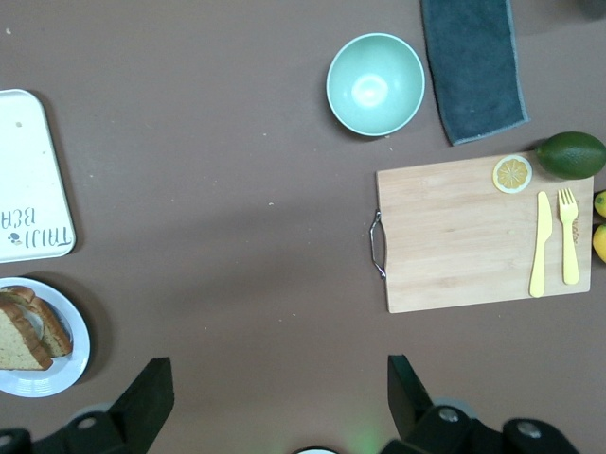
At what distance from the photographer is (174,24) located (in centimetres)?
53.5

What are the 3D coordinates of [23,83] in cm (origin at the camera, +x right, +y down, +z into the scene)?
(-43.5, -22.4, 56.1)

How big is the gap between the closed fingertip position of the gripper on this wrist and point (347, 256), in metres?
0.448

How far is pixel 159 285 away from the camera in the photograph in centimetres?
62.5

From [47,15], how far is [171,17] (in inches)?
7.30

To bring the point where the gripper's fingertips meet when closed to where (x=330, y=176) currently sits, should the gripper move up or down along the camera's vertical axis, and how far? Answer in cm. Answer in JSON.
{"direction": "up", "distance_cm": 14.2}

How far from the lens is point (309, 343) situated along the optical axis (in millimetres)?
640

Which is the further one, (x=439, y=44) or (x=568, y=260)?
(x=568, y=260)

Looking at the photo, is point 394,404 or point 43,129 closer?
point 394,404

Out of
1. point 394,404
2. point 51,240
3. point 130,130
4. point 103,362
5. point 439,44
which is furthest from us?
point 103,362

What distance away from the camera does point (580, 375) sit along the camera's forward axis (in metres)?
0.637

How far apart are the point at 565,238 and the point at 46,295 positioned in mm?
851

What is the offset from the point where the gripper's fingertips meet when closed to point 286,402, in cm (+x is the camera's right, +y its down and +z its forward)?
(-2.3, 25.9, 50.4)

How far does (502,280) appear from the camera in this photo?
0.595 m

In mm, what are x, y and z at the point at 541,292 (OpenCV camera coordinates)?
(387, 105, 594)

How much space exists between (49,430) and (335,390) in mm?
556

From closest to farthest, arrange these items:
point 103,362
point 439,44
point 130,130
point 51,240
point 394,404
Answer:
1. point 394,404
2. point 439,44
3. point 130,130
4. point 51,240
5. point 103,362

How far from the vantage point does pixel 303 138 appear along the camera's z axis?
0.566 metres

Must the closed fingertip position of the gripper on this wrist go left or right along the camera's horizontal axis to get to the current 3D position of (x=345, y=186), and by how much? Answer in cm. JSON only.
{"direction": "right", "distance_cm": 7.4}

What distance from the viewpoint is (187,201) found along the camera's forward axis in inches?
23.30

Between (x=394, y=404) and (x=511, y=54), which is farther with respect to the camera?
(x=511, y=54)

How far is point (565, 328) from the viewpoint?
2.034 feet

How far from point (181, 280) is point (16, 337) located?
260 millimetres

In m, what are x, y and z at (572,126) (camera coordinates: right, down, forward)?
(0.407, -0.156, 0.552)

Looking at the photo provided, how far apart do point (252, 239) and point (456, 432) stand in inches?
20.61

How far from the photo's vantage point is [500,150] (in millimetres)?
562

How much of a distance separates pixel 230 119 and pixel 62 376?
0.537 m
